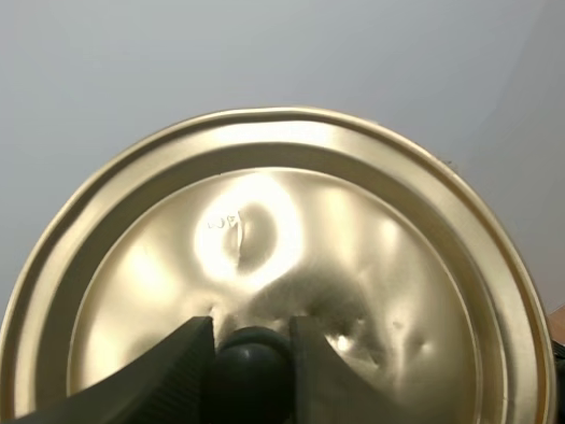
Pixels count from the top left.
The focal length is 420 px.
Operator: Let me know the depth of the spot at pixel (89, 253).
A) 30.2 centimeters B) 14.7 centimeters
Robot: B
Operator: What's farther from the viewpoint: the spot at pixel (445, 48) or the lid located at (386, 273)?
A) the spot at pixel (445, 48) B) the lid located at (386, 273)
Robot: A
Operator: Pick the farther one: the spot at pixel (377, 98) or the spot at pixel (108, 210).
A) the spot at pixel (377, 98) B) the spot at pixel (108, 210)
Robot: A
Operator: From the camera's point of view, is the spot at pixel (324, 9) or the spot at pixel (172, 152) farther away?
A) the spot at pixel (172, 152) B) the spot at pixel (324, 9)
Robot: B
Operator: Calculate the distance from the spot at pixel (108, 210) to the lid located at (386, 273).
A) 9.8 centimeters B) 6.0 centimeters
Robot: A
